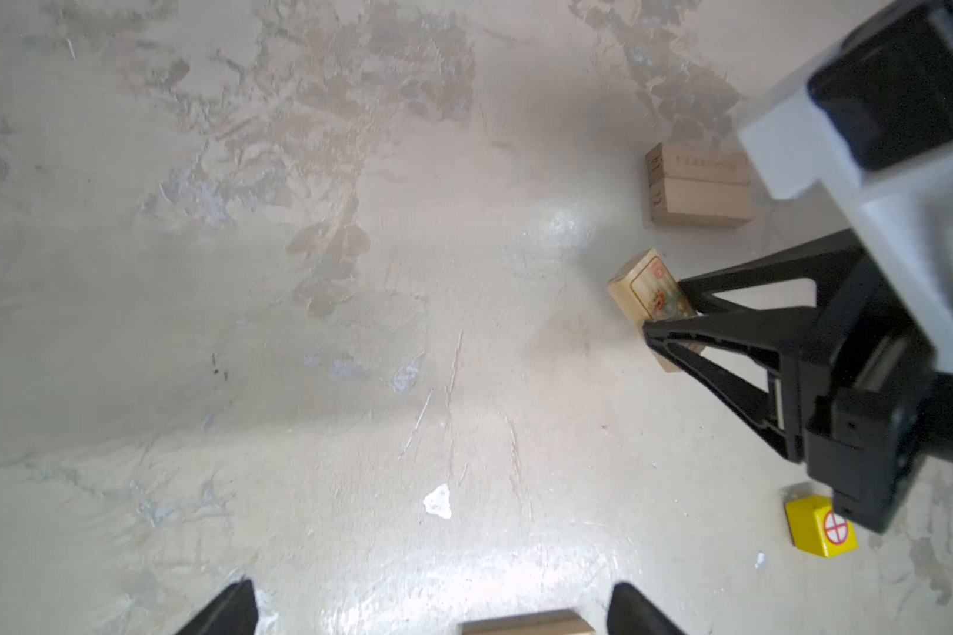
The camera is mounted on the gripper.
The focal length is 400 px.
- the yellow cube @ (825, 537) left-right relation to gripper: Right
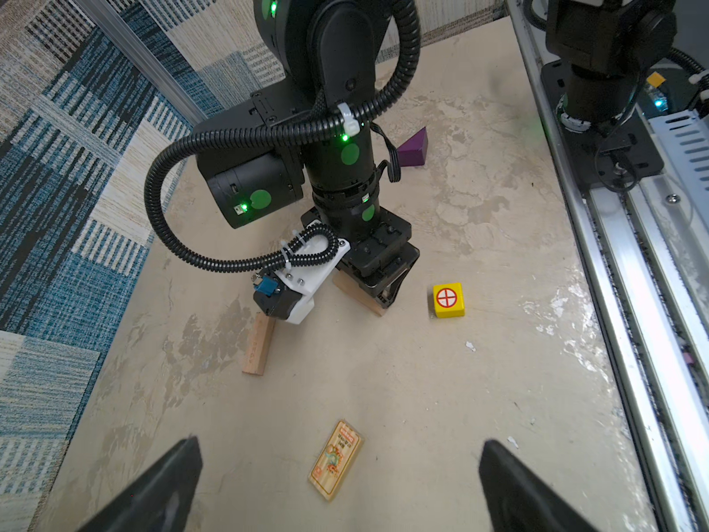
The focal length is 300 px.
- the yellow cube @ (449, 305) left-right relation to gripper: Right
